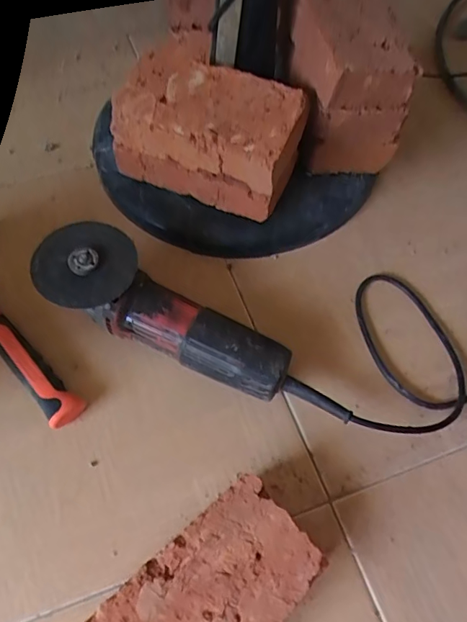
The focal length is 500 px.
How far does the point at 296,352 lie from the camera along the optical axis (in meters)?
0.547

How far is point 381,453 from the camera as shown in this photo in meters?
0.497

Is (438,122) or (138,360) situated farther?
(438,122)

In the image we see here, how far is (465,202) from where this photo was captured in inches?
26.01

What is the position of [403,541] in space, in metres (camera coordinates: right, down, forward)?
(0.157, 0.212, 0.461)

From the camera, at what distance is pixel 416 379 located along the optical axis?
536mm

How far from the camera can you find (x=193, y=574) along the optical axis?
0.395 m

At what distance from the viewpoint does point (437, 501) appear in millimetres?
478

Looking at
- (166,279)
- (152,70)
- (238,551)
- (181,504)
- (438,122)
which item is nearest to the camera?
(238,551)

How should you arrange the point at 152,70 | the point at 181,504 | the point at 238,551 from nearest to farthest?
the point at 238,551
the point at 181,504
the point at 152,70

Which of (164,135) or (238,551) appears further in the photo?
(164,135)

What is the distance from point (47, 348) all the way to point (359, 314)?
1.125ft

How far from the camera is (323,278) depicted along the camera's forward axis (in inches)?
23.09

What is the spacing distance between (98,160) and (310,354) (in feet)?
1.207

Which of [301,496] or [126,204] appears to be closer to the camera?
[301,496]

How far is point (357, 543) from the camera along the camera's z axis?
0.457 m

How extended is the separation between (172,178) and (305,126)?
160 mm

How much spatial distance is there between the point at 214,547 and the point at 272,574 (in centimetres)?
5.1

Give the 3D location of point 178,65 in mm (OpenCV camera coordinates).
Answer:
(-57, -254, 516)

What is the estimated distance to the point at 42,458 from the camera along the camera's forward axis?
47.8cm

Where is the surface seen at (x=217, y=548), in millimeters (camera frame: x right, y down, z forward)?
(-13, 192, 404)

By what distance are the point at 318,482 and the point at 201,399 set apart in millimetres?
139

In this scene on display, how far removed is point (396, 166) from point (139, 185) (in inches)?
13.31
